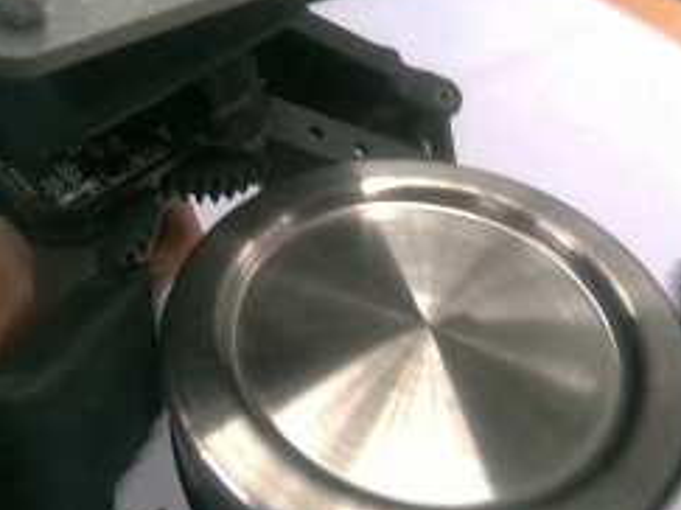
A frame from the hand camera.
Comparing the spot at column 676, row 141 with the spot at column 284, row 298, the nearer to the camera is the spot at column 284, row 298.
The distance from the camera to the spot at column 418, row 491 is 6.5 cm.
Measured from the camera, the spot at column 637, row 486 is 6.6 cm away.
